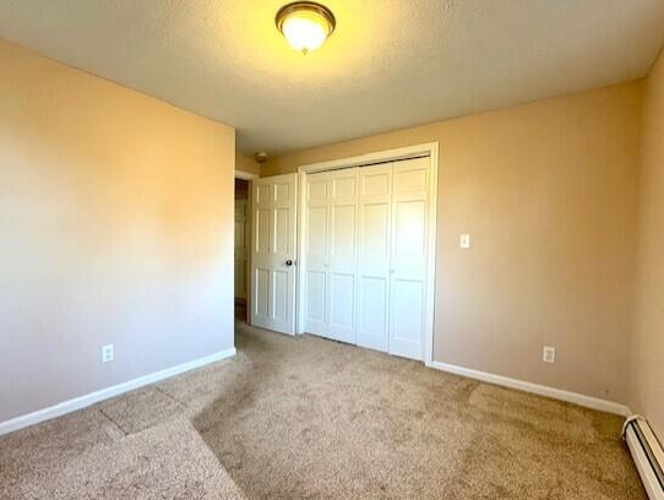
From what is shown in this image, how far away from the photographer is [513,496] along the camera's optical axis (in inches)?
64.5

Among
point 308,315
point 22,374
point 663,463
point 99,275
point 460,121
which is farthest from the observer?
point 308,315

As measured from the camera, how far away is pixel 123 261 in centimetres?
252

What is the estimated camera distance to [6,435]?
1913 mm

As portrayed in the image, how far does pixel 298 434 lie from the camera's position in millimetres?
2077

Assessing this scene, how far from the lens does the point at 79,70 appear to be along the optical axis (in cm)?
224

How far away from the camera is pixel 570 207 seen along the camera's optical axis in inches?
105

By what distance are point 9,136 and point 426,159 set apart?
314cm

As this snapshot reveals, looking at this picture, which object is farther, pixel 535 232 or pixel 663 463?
pixel 535 232

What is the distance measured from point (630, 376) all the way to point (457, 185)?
182 centimetres

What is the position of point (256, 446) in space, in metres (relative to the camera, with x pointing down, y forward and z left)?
(1.11, 1.93, 0.43)

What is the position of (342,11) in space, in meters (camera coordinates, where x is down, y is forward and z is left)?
(-1.16, 1.72, -0.05)

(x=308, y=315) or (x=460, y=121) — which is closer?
(x=460, y=121)

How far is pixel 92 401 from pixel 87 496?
103 cm

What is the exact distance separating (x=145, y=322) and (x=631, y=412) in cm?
349

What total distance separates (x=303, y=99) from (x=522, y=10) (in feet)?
5.03

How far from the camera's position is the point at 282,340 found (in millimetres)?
4018

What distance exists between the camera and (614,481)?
70.2 inches

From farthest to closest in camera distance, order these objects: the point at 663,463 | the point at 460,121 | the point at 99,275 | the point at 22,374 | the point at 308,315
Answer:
the point at 308,315 > the point at 460,121 > the point at 99,275 > the point at 22,374 > the point at 663,463

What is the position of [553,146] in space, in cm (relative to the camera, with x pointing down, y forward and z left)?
(-77, 273, -165)

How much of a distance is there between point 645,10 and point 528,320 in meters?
2.00

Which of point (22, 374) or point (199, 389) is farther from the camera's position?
point (199, 389)

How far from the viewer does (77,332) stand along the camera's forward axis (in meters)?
2.27
